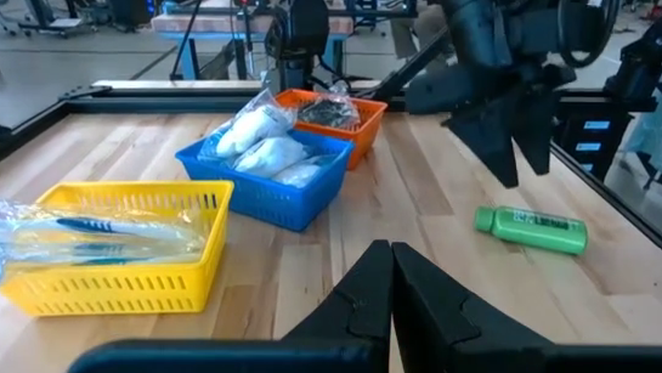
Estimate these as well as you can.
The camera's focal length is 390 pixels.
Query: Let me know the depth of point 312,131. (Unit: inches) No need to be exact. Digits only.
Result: 18
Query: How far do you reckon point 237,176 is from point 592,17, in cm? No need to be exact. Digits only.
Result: 32
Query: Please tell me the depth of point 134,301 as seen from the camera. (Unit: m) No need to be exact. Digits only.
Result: 0.29
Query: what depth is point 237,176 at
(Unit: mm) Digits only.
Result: 372
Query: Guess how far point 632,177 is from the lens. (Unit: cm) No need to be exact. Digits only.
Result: 228
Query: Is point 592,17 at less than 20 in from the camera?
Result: yes
